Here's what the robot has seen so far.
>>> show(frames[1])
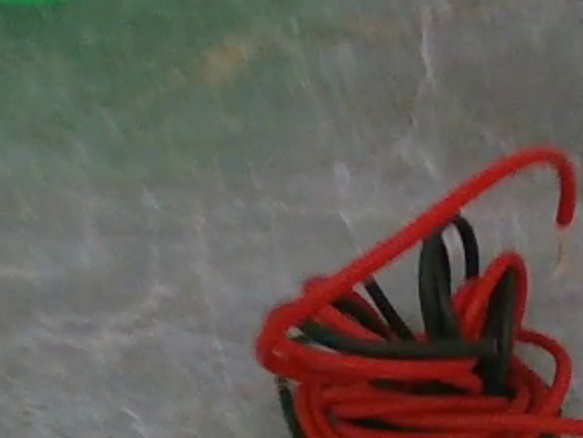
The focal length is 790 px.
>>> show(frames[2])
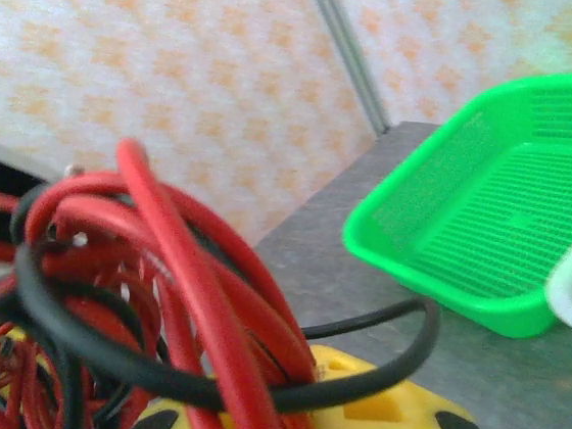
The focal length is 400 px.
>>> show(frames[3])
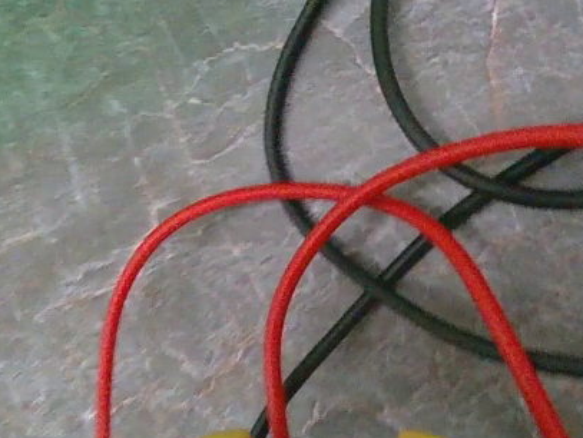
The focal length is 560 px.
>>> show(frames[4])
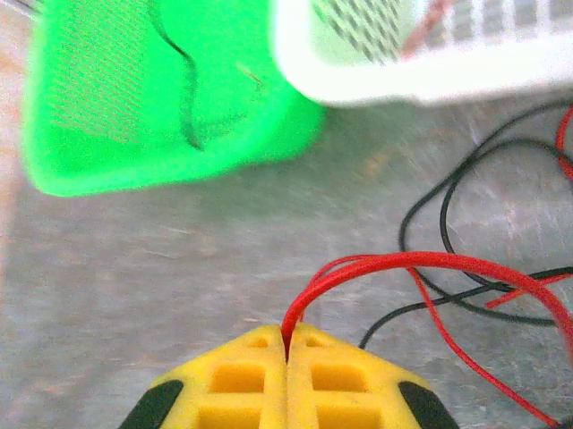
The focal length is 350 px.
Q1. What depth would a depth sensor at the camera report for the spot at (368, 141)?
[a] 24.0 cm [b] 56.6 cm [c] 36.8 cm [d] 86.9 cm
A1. a

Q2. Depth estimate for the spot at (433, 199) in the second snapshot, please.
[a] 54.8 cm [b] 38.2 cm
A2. a

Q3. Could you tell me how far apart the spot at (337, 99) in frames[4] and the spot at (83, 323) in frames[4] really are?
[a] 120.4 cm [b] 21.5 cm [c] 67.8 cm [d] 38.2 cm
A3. d

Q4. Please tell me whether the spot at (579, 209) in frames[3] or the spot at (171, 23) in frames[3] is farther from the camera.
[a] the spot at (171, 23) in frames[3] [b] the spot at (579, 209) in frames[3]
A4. a

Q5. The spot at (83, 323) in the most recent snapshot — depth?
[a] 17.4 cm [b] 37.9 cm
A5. b

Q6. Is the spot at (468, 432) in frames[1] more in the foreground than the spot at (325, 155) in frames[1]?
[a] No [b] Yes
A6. b

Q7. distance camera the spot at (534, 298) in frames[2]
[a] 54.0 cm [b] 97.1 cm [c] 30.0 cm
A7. c

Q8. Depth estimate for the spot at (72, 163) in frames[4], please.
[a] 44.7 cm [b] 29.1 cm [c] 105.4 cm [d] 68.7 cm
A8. b

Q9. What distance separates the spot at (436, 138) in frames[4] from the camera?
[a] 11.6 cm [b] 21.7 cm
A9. b

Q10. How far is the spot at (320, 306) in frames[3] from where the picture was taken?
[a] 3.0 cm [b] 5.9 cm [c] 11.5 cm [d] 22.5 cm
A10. c

